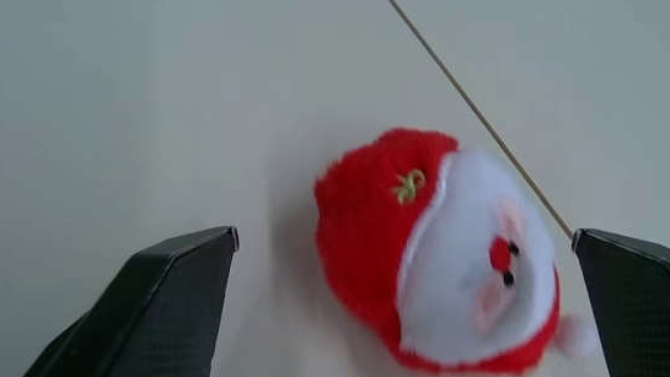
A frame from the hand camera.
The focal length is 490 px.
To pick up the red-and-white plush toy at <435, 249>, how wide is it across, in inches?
Something like 2.5 inches.

